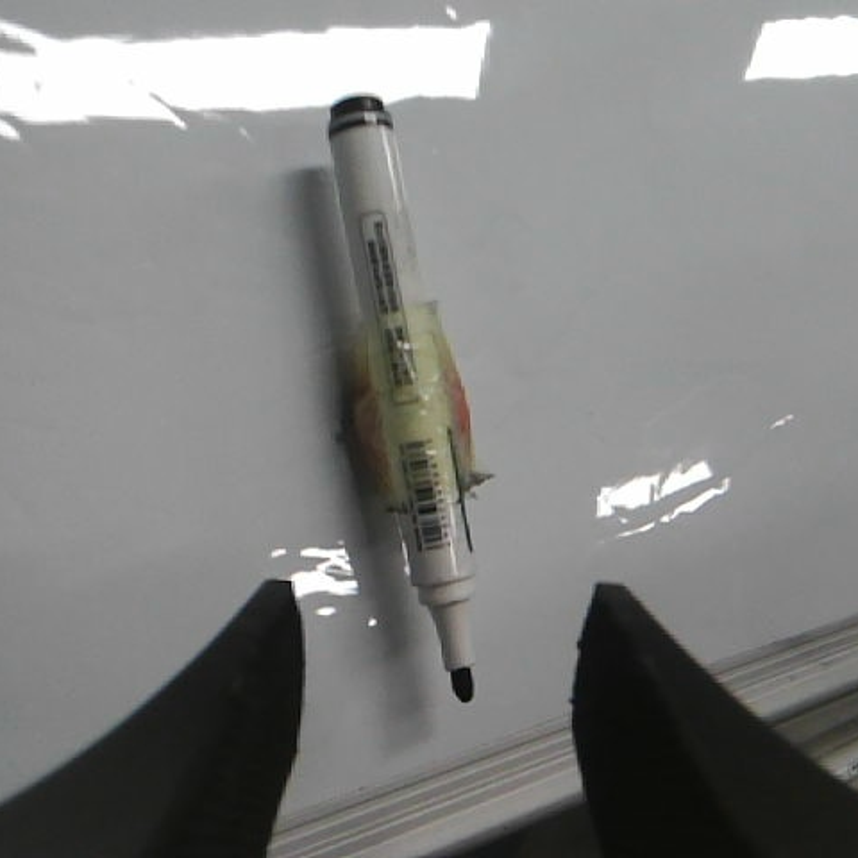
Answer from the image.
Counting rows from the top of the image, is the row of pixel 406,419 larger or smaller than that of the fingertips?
smaller
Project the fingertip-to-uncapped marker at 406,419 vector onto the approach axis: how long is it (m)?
0.08
